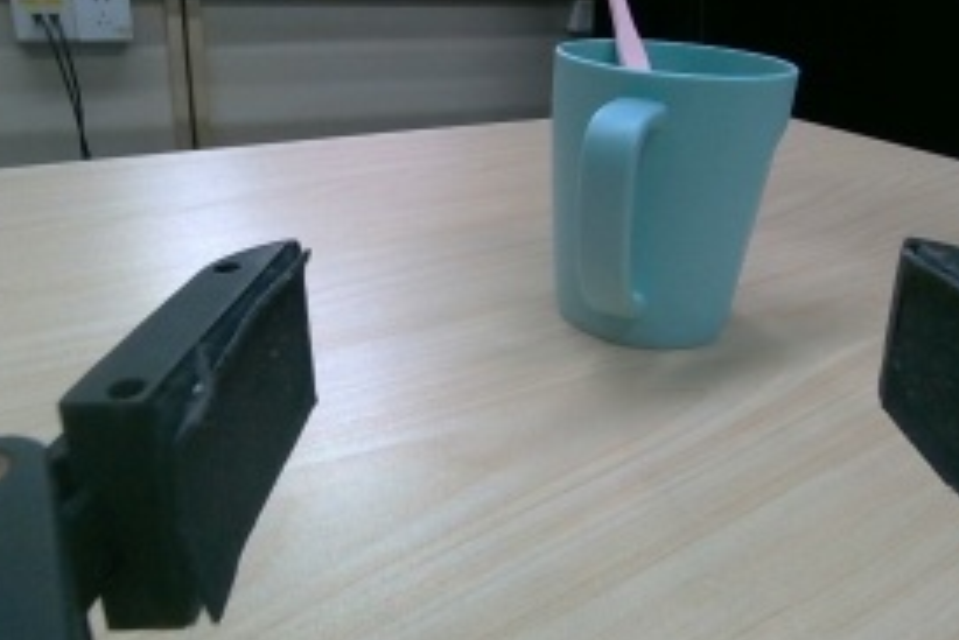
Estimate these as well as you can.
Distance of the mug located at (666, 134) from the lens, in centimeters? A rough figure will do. About 24 cm.
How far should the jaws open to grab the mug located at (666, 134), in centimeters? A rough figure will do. About 7 cm.
